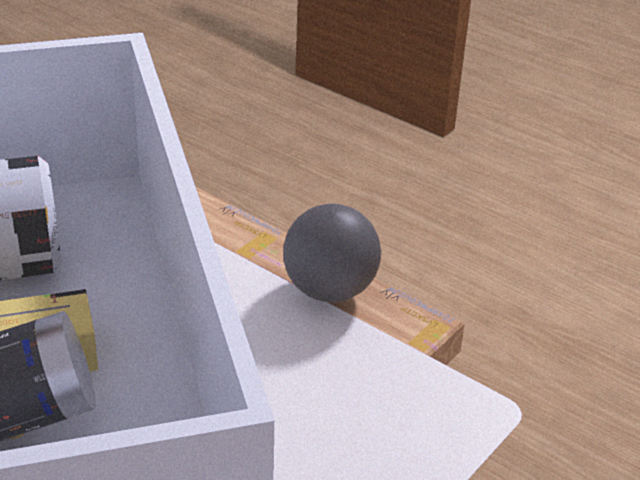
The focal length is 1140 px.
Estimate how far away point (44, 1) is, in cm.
282.2
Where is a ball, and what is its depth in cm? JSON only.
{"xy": [332, 252], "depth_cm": 73.8}
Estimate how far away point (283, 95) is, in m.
2.495
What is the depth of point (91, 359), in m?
0.707
